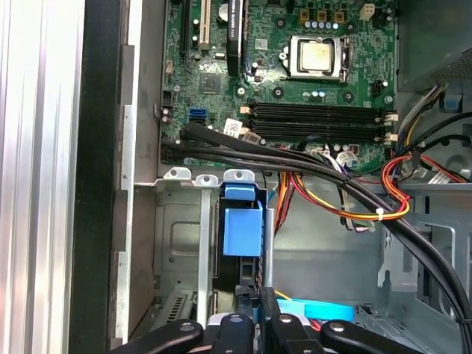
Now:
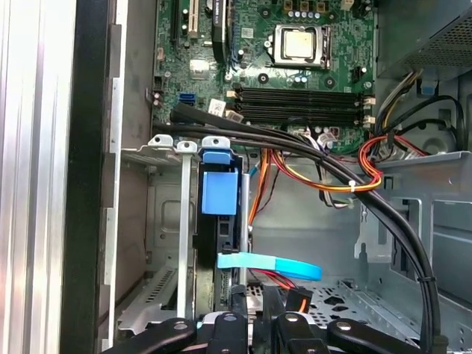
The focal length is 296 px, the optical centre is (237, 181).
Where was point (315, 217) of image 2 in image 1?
[332, 238]
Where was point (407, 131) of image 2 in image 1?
[429, 147]
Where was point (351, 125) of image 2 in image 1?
[371, 142]
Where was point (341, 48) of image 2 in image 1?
[360, 60]
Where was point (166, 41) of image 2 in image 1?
[176, 53]
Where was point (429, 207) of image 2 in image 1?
[463, 238]
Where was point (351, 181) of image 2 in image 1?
[378, 209]
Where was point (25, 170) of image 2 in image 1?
[25, 189]
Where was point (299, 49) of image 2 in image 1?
[316, 62]
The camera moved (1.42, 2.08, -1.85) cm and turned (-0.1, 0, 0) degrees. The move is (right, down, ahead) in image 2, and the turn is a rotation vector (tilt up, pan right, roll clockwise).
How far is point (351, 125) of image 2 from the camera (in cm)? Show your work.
In image 1: (371, 142)
Lens distortion: small
Without the rotation = (371, 142) rotated by (0.1, 0, 0) degrees = (371, 141)
Shift in x = 371 − 351 = 20 px
Pixels from centre = 371 − 237 = 134 px
Depth = (focal length × move right − pixels from centre × move ahead) / shift = (296 × 1.42 − 134 × (-1.85)) / 20 = (420.32 − (-247.9)) / 20 = 668.22 / 20 = 33.4 cm
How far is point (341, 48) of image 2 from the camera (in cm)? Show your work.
In image 1: (360, 60)
Lens distortion: small
Without the rotation = (360, 60) rotated by (0.1, 0, 0) degrees = (360, 59)
Shift in x = 360 − 341 = 19 px
Pixels from centre = 360 − 237 = 123 px
Depth = (focal length × move right − pixels from centre × move ahead) / shift = (296 × 1.42 − 123 × (-1.85)) / 19 = (420.32 − (-227.55)) / 19 = 647.87 / 19 = 34.1 cm
